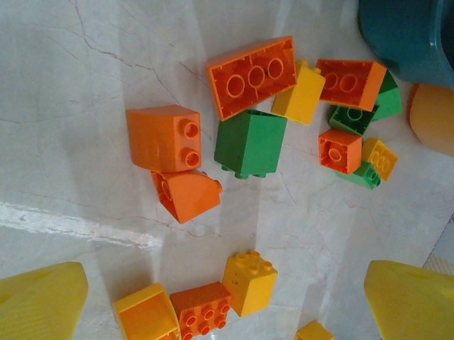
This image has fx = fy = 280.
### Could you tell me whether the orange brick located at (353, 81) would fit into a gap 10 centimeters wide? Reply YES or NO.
YES

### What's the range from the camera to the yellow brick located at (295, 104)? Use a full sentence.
The yellow brick located at (295, 104) has a depth from the camera of 20 centimeters.

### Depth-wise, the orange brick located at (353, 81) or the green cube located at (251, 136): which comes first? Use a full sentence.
For the orange brick located at (353, 81) versus the green cube located at (251, 136), closer to the camera is the green cube.

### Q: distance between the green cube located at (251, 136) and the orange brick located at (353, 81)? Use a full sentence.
The real-world distance between the green cube located at (251, 136) and the orange brick located at (353, 81) is approximately 10 centimeters.

